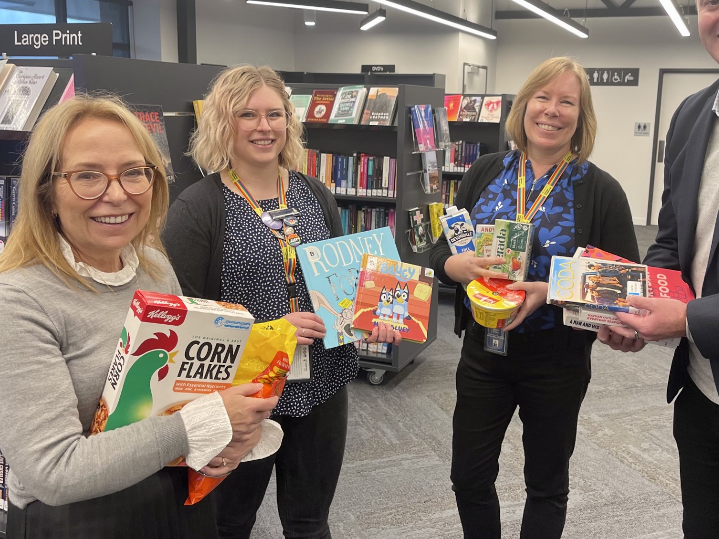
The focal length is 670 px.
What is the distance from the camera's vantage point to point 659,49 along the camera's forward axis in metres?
11.5

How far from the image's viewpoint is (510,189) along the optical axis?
7.13 ft

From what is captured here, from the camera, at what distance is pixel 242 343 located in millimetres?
1330

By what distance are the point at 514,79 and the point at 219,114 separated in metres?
11.9

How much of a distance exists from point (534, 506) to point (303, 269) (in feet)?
3.75

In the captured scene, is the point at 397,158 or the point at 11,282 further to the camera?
the point at 397,158

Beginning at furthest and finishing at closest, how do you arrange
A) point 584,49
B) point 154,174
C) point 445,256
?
point 584,49
point 445,256
point 154,174

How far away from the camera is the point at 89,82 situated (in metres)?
2.61

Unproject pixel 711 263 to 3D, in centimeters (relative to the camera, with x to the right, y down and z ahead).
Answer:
(80, -1, 146)

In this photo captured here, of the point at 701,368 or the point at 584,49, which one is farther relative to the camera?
the point at 584,49

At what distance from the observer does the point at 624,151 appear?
12.1 m

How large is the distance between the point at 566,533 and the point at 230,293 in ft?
6.58

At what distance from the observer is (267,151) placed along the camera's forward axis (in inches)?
78.0

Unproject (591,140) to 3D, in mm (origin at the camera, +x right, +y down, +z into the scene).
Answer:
(760, -425, 2122)

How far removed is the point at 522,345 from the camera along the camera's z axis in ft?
6.92

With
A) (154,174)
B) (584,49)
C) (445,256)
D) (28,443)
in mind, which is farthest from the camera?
(584,49)

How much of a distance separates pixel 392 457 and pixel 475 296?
2.01 meters

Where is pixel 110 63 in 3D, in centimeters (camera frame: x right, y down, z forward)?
(-99, -83, 274)

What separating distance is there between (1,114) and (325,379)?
1591 millimetres

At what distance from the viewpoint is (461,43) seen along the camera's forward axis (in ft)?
38.2

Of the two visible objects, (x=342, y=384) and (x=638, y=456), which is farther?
(x=638, y=456)

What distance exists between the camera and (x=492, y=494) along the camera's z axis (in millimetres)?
2344

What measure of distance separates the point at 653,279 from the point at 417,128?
3232 mm
